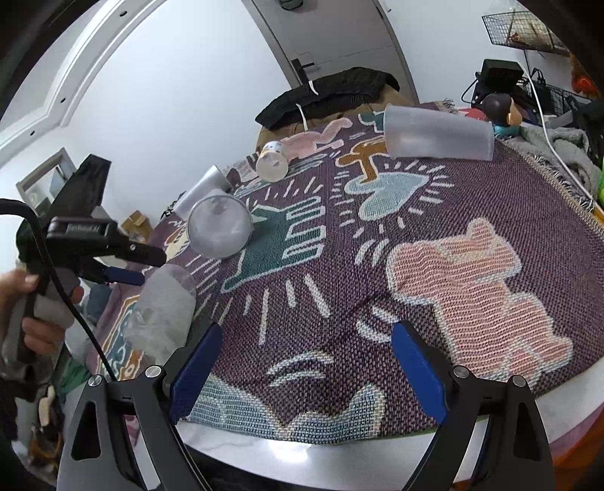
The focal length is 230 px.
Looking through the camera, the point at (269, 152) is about 396mm away.
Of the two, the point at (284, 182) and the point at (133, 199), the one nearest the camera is the point at (284, 182).
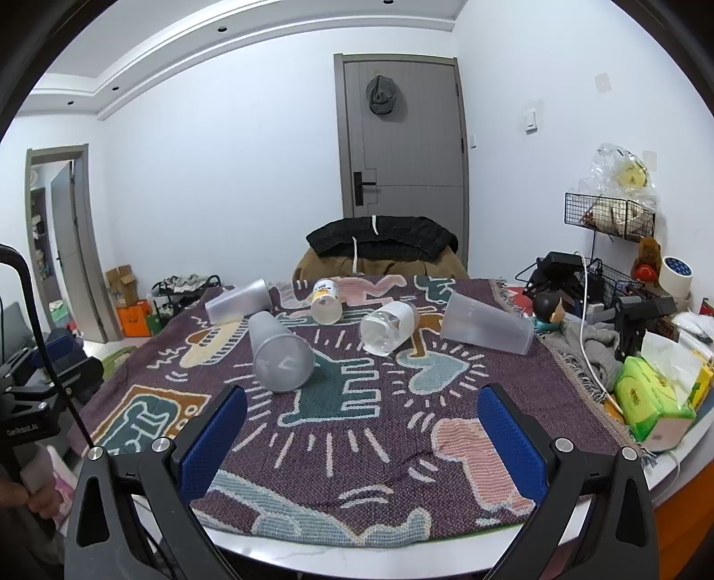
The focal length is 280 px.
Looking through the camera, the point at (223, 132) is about 1536mm away.
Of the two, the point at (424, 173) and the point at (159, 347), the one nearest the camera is the point at (159, 347).
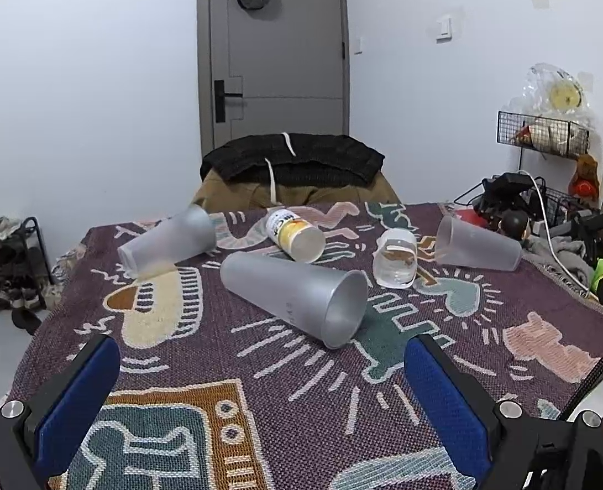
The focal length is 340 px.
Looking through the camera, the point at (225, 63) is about 1602mm away.
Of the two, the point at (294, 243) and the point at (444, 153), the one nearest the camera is the point at (294, 243).
